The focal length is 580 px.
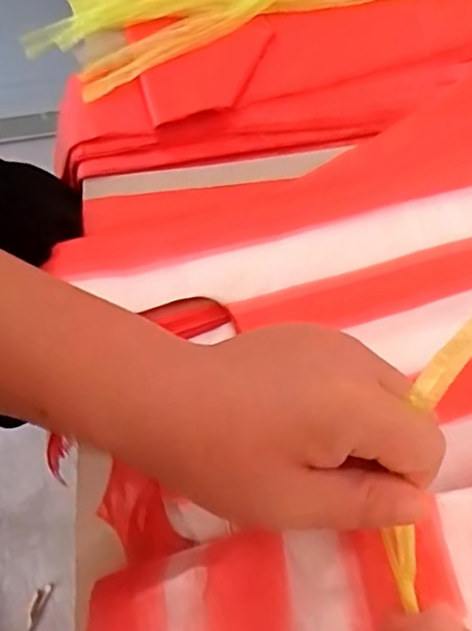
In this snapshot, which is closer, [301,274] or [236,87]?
[301,274]

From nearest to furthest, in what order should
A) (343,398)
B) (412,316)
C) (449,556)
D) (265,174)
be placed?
(343,398) < (449,556) < (412,316) < (265,174)

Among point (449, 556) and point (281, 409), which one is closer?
point (281, 409)

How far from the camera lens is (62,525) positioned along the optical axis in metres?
0.771

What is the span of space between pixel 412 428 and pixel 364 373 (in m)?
0.028

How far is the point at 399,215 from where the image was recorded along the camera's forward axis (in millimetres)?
359

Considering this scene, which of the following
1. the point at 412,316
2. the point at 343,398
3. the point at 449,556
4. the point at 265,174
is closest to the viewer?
the point at 343,398

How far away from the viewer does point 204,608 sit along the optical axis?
0.295 meters

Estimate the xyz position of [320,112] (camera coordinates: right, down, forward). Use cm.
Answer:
(6.5, -15.7, 43.0)

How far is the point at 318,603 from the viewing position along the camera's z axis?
0.915 ft

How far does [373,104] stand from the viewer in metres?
0.429

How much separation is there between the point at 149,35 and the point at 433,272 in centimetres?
28.9

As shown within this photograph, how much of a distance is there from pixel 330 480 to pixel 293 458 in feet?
0.067

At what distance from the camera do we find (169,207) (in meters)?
0.409

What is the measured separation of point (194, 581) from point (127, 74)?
34.7 centimetres

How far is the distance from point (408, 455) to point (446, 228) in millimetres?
176

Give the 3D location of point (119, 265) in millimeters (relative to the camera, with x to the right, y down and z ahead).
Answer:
(-71, -32, 371)

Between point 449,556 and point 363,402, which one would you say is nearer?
point 363,402

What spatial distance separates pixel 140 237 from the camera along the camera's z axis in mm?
385

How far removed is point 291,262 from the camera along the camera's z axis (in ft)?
1.170

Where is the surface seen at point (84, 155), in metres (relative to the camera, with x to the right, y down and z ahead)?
(-0.111, -0.119, 0.438)

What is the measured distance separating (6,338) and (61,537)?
592 millimetres

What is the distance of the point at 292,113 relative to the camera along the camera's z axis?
1.416 ft
